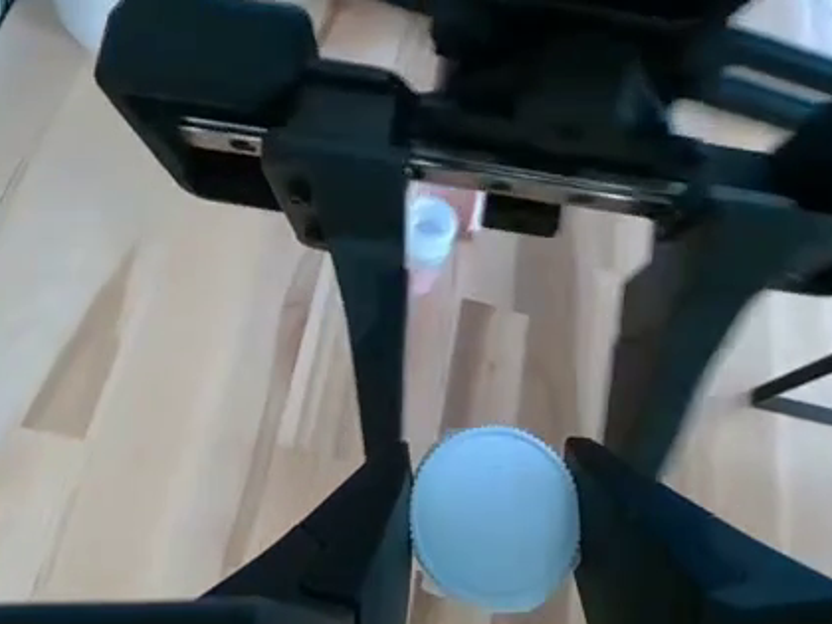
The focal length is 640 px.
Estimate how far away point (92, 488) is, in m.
0.322
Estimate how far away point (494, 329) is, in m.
0.403
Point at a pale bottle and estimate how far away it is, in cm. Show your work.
Location: (492, 520)
Opposite edges: (495, 426), (495, 613)
Apparent size = 613 − 426 = 187 px
True size ≈ 2.6 cm
Depth = focal length × true size / apparent size = 640 × 2.6 / 187 = 8.9 cm
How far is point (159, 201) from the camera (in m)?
0.382
